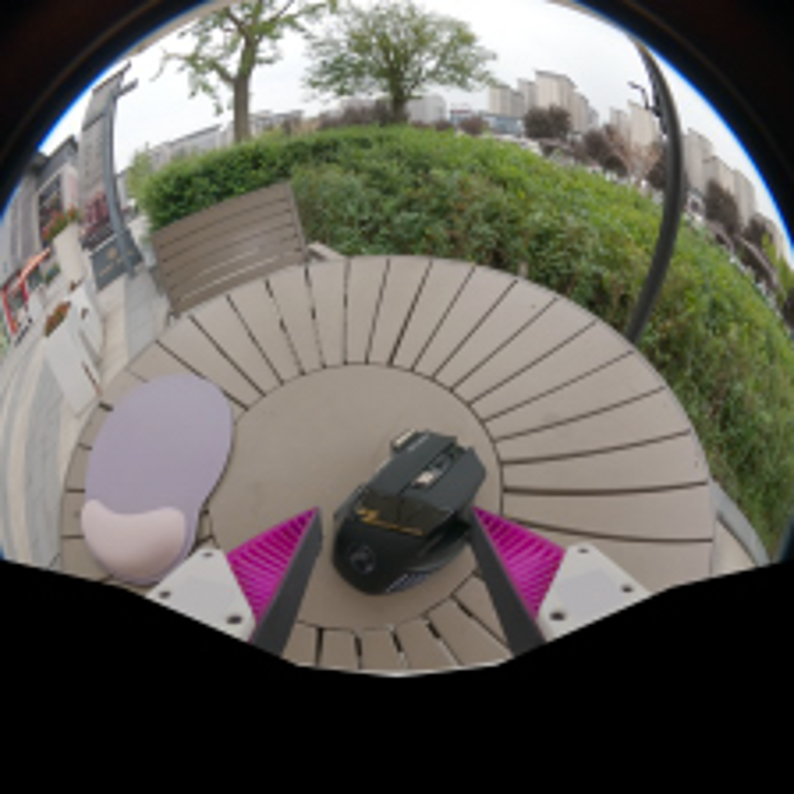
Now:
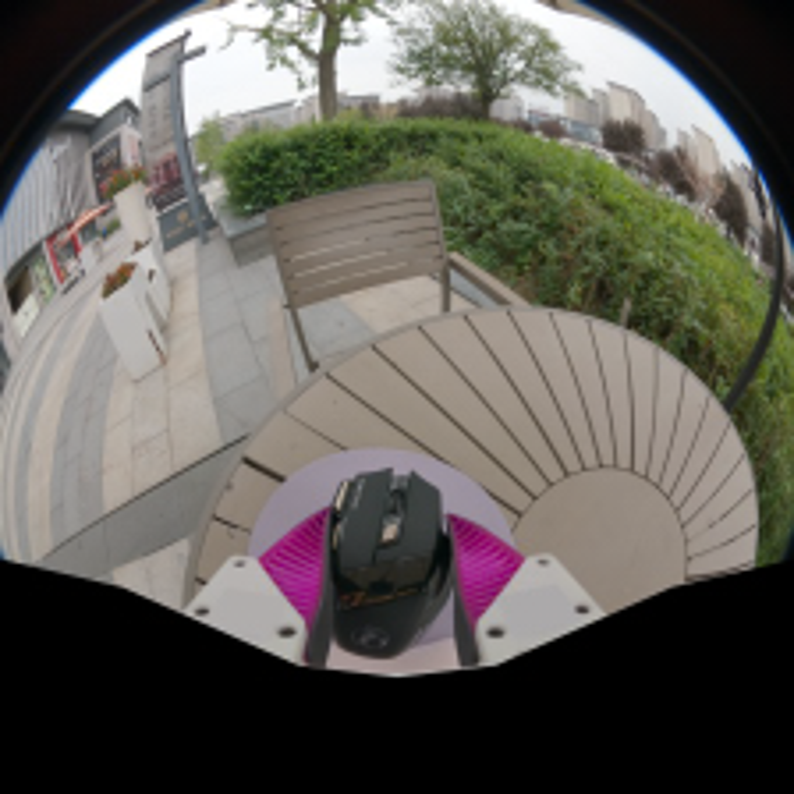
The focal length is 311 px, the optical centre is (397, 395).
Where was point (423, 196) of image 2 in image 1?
[281, 197]
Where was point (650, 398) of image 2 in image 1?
[446, 304]
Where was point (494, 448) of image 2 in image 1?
[248, 364]
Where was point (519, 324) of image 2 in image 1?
[310, 276]
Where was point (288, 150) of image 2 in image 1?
[200, 177]
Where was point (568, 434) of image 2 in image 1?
[322, 343]
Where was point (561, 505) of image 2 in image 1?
[295, 399]
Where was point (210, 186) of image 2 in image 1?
[139, 220]
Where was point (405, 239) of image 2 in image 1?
[268, 237]
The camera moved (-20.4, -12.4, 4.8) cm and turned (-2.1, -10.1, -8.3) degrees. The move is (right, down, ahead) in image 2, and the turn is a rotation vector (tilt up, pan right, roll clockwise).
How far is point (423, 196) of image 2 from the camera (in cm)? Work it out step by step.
In image 1: (281, 197)
Lens distortion: too large to triangulate
Depth ≈ 76.3 cm
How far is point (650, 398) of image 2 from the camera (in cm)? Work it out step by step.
In image 1: (446, 304)
Lens distortion: too large to triangulate
Depth ≈ 32.6 cm
